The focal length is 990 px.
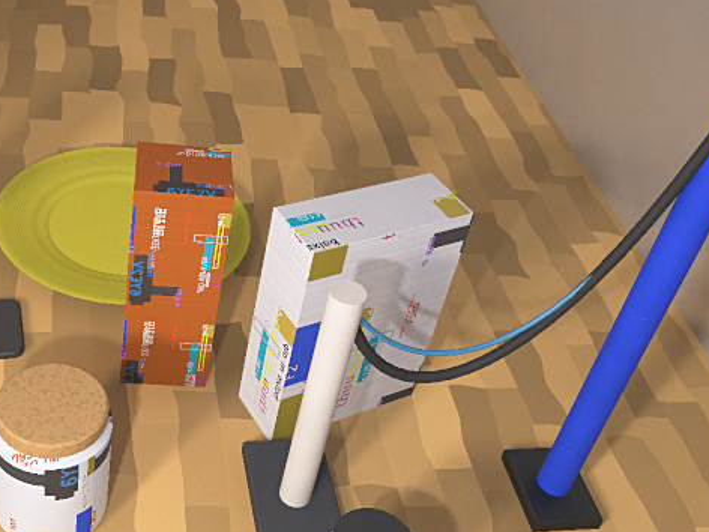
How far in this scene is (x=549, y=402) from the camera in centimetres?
95.4

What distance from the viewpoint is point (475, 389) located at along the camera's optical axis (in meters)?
0.946

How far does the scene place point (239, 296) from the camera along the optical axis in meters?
0.978

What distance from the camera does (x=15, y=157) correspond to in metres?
1.080

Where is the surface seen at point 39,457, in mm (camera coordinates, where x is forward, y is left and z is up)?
(655, 213, -130)

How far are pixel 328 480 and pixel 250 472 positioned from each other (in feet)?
0.210

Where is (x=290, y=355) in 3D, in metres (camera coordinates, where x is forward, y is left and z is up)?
(0.776, 0.050, -0.070)

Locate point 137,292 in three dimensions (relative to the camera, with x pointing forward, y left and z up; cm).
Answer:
(79.3, 17.6, -2.1)

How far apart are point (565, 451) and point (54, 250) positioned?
0.518 metres

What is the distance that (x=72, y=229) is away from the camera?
3.277 feet

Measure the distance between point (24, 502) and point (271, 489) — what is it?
19.7 centimetres

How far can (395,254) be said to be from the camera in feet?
2.520

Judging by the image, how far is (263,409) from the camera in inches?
33.01

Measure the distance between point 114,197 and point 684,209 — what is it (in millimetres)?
612

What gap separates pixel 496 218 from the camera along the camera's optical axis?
117.4cm

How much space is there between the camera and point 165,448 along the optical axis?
0.815 metres
